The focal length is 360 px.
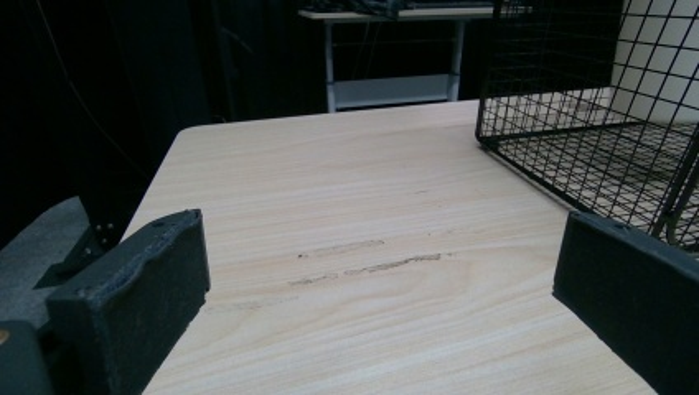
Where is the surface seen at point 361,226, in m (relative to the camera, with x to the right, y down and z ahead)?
(0.009, 0.021, 0.270)

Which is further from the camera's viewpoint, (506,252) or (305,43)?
(305,43)

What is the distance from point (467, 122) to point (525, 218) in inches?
9.54

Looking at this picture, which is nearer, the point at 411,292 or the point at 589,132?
the point at 411,292

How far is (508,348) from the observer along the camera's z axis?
16.9 cm

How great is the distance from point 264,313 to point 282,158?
0.749ft

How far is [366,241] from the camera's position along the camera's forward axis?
0.829ft

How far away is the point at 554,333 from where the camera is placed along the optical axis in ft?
0.574

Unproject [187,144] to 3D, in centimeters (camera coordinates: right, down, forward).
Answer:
(-20.8, -6.9, 45.6)

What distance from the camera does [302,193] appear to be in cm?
32.1

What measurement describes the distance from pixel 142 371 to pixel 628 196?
353mm

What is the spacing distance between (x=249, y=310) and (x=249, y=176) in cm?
18.4

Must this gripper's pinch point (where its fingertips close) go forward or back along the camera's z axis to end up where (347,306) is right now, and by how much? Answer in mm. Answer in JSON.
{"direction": "forward", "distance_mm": 84}

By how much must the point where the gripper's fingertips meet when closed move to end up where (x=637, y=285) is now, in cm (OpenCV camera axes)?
(4.7, 1.0, -4.4)

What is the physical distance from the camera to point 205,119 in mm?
1422

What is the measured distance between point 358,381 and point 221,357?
0.067 meters

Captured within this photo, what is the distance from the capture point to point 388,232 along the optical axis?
261mm

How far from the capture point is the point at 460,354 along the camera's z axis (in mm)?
167

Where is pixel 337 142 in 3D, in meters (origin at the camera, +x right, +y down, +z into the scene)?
(-0.015, -0.067, 0.433)

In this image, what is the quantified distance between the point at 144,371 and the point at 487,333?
0.524 feet

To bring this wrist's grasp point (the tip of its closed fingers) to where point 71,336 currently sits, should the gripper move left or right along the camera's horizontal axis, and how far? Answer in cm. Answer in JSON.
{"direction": "left", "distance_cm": 5.0}

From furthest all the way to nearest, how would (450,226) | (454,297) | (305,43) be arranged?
(305,43) → (450,226) → (454,297)

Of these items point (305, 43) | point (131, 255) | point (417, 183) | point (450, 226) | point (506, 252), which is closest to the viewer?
point (131, 255)

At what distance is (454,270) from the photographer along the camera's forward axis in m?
0.220

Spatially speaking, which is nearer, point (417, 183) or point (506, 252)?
point (506, 252)

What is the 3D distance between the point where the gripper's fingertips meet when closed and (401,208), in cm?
17.9

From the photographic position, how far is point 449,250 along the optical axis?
238 mm
